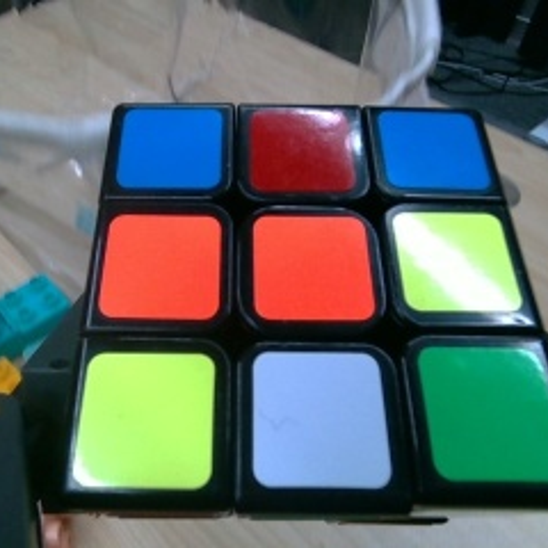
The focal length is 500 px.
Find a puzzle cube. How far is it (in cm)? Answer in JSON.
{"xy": [316, 302], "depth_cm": 6.9}
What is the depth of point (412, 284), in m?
0.07
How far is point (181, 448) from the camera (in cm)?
6.1
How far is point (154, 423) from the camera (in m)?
0.06
